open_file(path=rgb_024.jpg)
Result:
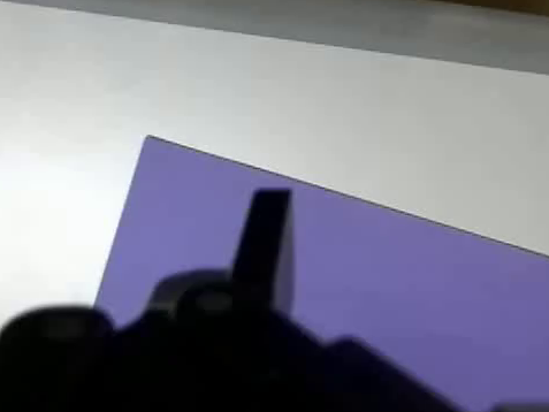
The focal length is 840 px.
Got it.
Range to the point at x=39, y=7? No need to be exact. 0.49 m
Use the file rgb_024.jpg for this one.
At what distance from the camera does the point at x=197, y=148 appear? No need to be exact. 0.51 m
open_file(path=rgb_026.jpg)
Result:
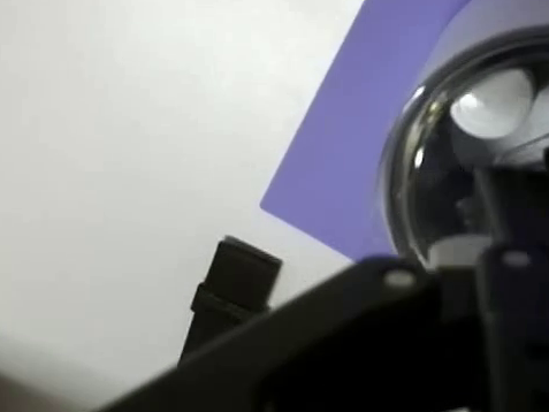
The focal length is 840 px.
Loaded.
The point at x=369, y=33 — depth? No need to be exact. 0.29 m
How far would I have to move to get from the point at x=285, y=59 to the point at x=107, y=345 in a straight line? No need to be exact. 0.16 m
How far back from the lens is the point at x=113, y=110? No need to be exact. 0.34 m
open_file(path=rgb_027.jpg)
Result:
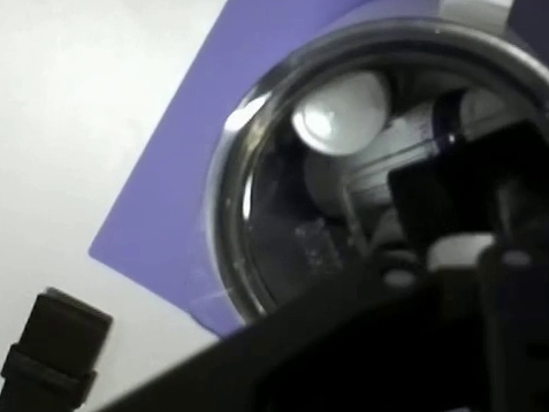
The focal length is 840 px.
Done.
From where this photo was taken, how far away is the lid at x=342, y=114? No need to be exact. 0.17 m
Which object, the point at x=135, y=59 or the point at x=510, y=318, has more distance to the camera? the point at x=135, y=59
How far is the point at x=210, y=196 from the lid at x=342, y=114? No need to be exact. 0.03 m
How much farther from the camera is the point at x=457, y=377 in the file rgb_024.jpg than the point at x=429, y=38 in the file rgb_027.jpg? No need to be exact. 0.38 m
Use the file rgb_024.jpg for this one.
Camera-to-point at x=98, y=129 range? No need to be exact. 0.51 m
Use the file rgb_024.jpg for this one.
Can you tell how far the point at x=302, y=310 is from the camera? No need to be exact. 0.53 m
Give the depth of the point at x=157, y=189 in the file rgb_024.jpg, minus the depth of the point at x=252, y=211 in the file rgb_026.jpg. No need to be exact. 0.18 m
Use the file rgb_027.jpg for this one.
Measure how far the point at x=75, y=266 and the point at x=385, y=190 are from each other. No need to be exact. 0.15 m
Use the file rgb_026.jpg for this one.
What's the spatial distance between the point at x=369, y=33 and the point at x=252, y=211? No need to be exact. 0.09 m
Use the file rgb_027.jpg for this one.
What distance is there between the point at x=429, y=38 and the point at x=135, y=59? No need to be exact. 0.14 m
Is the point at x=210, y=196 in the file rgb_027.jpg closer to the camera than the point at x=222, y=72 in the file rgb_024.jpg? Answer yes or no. yes
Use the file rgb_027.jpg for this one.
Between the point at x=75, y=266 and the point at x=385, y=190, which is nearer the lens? the point at x=385, y=190
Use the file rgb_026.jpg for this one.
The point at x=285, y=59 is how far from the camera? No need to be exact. 0.31 m
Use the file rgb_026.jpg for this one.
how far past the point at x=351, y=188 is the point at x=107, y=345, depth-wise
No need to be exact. 0.07 m
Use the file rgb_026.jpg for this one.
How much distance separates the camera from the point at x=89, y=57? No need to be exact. 0.33 m
